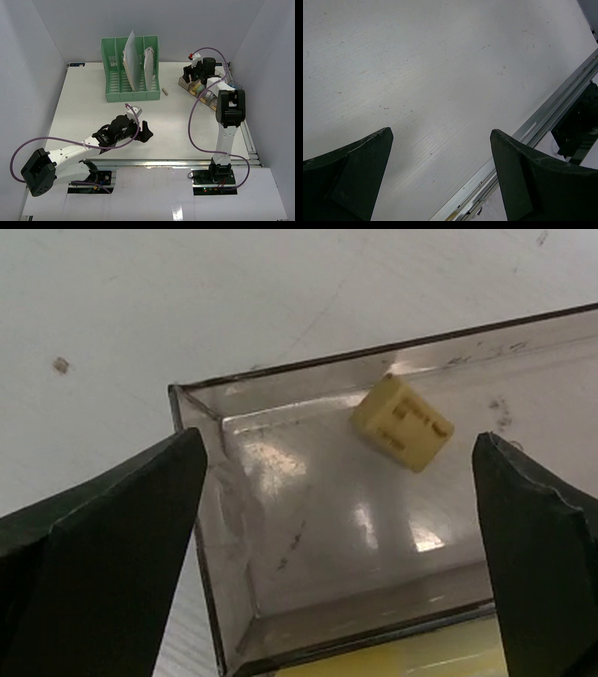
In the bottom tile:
**Which way is the small yellow cube at pixel column 402, row 420 from the gripper, left or right?**
Right.

